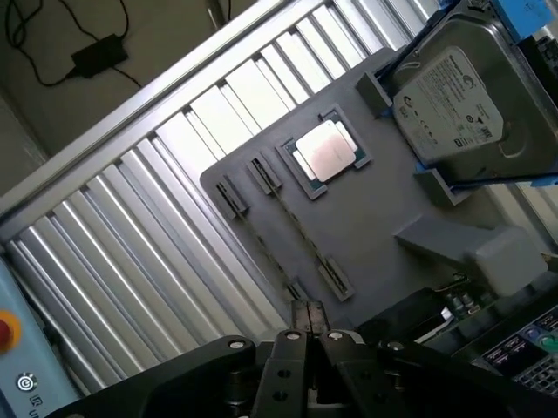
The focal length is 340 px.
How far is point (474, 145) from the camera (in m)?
0.216
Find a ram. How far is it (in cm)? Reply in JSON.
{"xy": [297, 228], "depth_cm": 30.5}
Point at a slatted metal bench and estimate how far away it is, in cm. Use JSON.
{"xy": [175, 219], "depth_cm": 31.9}
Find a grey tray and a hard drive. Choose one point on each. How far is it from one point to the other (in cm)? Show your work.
Grey tray: at (384, 208), depth ≈ 30.3 cm
Hard drive: at (462, 97), depth ≈ 19.8 cm
Difference across the image ≈ 6.5 cm
Depth difference = 30.3 - 19.8 = 10.5 cm
Total distance = √(difference across the image² + depth difference²) = √(6.5² + 10.5²) = 12.3 cm
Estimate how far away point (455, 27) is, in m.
0.173
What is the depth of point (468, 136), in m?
0.216
